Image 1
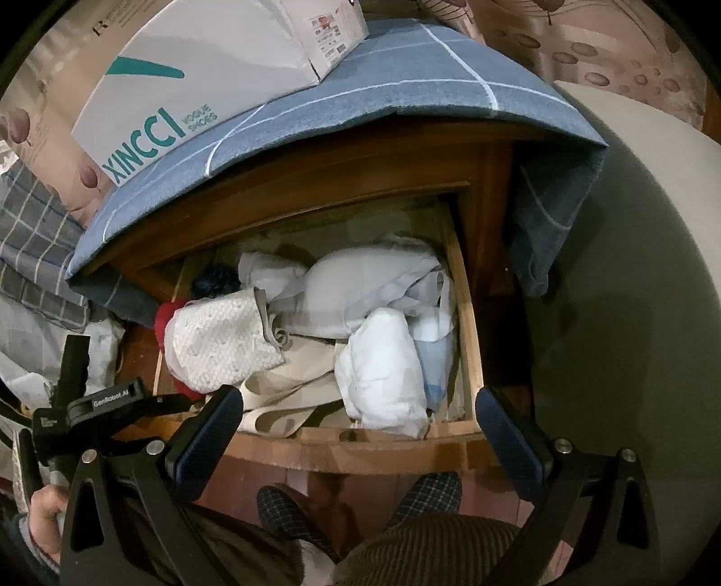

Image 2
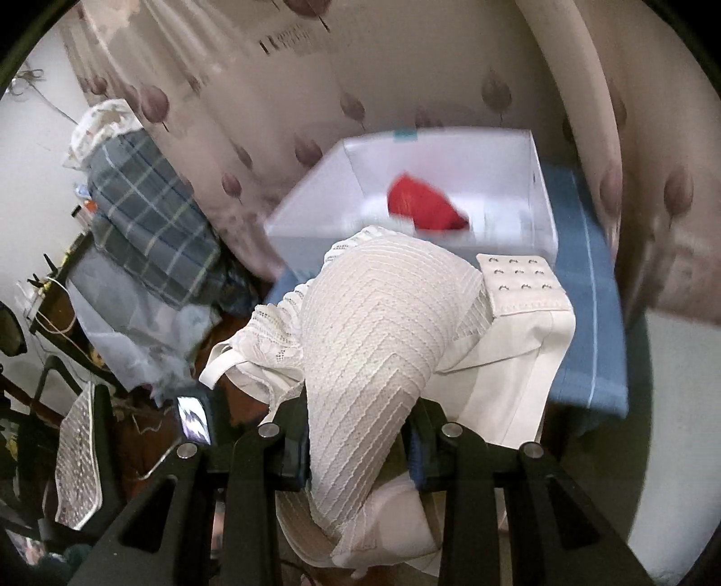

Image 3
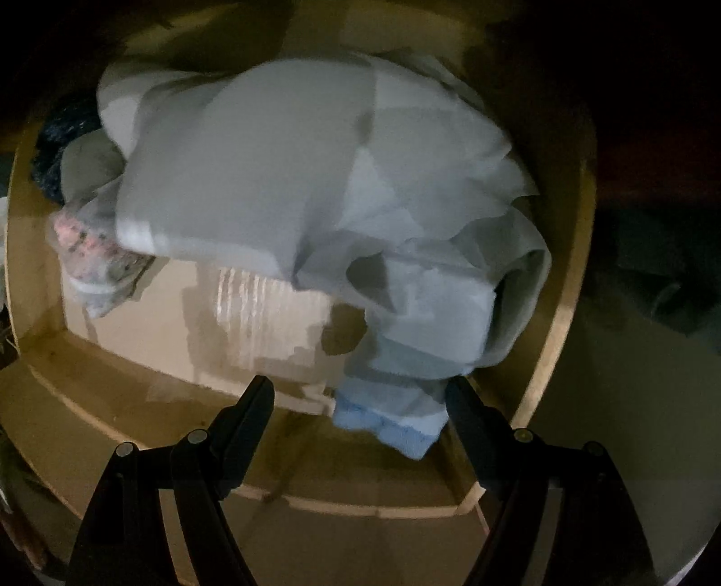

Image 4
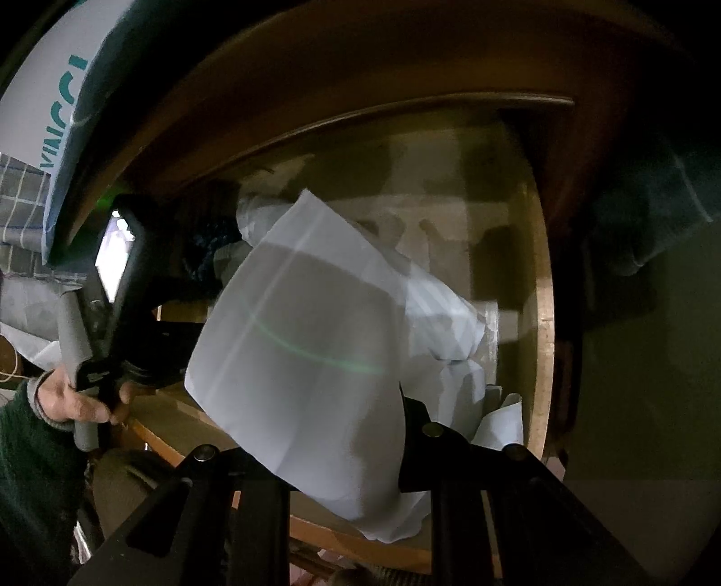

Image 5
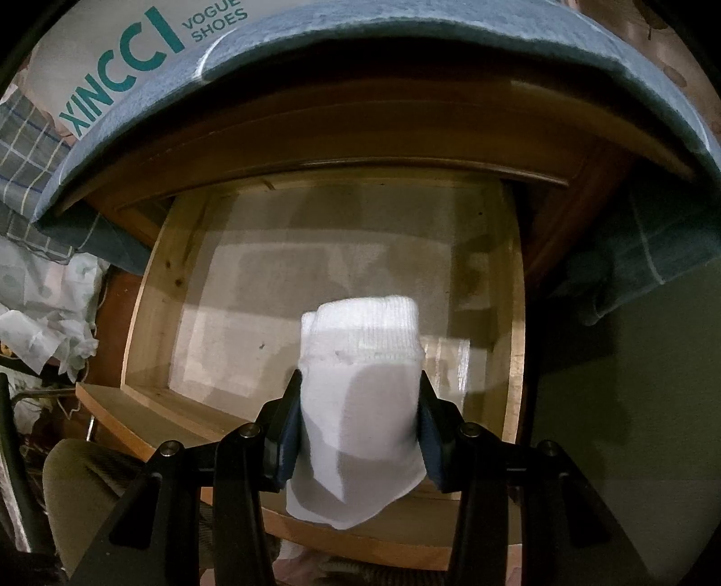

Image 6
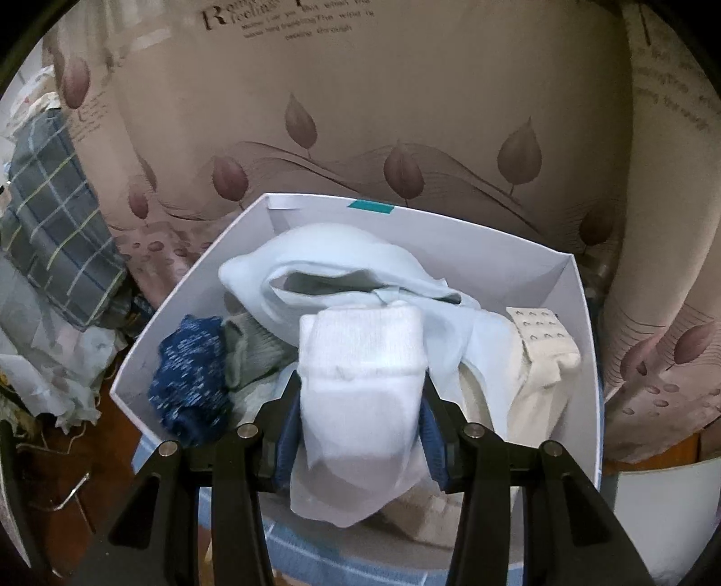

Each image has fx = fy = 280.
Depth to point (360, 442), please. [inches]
3.5 inches.
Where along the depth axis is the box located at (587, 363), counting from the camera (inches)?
5.1 inches.
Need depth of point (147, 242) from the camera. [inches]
19.5 inches.
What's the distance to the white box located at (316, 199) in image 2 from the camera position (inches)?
14.7 inches.
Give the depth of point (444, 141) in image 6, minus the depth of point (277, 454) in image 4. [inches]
8.7 inches.
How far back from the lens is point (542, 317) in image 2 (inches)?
4.2 inches.
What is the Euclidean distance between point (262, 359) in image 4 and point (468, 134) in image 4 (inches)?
10.5 inches.
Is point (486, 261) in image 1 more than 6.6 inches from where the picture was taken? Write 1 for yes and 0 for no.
1
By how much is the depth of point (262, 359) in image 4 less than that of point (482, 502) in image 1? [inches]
11.5 inches.
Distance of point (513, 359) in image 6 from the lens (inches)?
5.5 inches.
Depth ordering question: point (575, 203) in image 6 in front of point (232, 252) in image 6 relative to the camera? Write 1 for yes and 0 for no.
0
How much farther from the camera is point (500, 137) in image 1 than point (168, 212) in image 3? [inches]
1.1 inches.
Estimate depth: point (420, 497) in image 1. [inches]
13.9 inches.
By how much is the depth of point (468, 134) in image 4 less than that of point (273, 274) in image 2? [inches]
23.4 inches.
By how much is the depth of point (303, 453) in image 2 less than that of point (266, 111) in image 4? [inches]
1.0 inches.
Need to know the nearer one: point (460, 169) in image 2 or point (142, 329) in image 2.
Point (460, 169) in image 2.
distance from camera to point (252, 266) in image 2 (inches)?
33.2 inches.
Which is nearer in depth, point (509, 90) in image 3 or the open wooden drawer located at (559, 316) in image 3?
The open wooden drawer located at (559, 316) in image 3.
